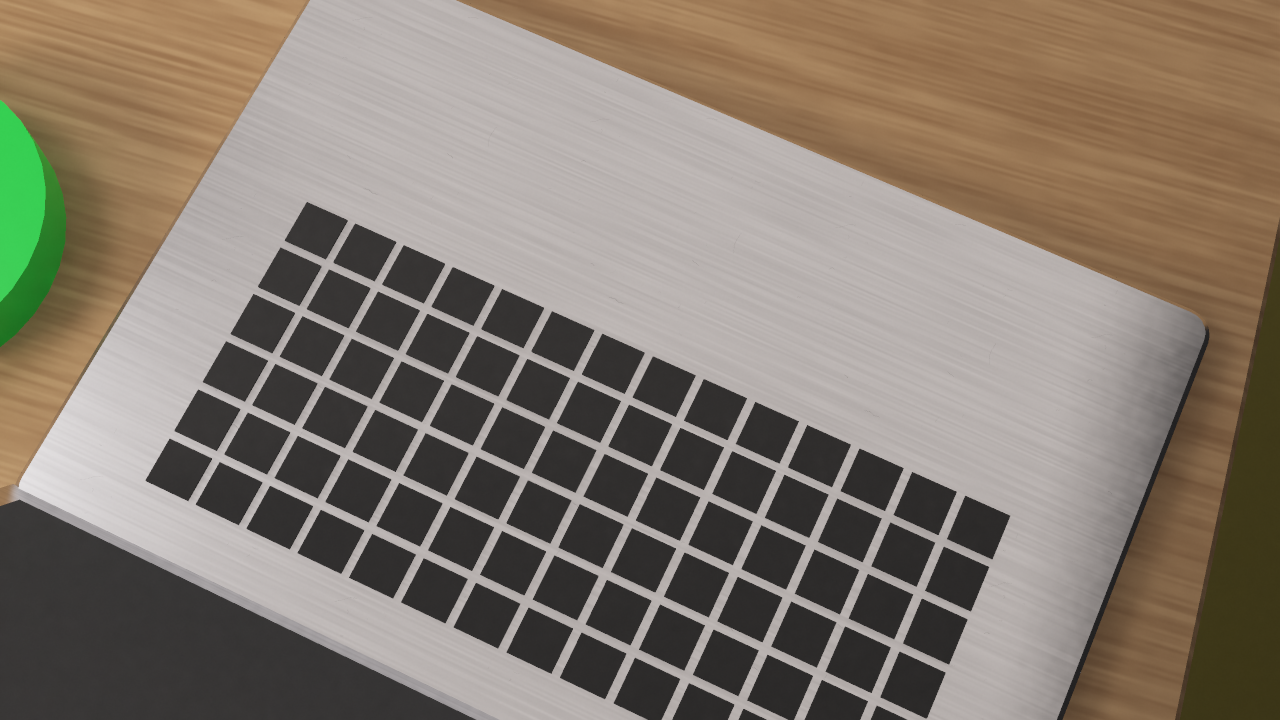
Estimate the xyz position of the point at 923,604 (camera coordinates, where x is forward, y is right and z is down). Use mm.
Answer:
(578, 92, 79)

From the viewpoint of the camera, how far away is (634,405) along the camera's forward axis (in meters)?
0.601

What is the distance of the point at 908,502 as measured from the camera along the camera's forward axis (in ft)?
1.934

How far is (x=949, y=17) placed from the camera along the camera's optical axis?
663mm

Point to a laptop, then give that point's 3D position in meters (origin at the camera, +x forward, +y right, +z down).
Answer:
(575, 419), at (0.598, -0.022, 0.020)

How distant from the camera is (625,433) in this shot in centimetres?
59.6

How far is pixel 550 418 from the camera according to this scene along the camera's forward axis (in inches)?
23.57

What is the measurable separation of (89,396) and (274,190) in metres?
0.095

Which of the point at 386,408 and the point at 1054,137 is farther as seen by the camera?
the point at 1054,137

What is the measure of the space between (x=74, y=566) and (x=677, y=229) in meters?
0.228

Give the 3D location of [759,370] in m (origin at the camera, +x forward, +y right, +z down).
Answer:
(0.605, 0.040, 0.004)

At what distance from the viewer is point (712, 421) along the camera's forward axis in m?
0.598

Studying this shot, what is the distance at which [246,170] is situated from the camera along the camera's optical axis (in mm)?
627

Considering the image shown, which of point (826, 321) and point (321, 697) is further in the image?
point (826, 321)

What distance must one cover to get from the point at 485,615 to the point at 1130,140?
288mm

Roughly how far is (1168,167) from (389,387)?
289 mm

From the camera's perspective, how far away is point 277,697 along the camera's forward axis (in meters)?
0.515

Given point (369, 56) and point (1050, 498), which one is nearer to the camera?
point (1050, 498)
